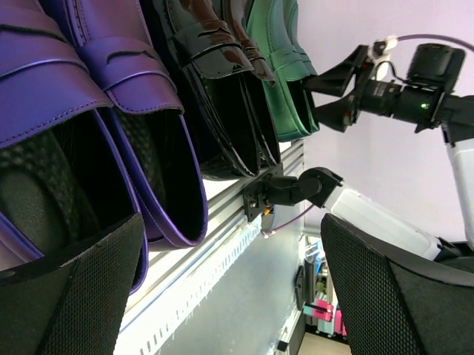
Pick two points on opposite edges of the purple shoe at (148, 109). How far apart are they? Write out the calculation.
Actual size ≈ 5.2 cm
Edge pixels: (108, 127), (177, 97)
Size in the image = √((177 - 108)² + (127 - 97)²) = 75 px
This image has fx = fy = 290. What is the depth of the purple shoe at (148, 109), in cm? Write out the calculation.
Distance from the camera = focal length · actual size / size in the image = 290 · 5.2 / 75 = 20.1 cm
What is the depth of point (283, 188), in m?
0.581
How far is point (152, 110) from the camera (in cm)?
18.7
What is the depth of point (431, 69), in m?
0.423
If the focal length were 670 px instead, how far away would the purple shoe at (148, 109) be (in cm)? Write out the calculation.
Distance from the camera = focal length · actual size / size in the image = 670 · 5.2 / 75 = 46.5 cm
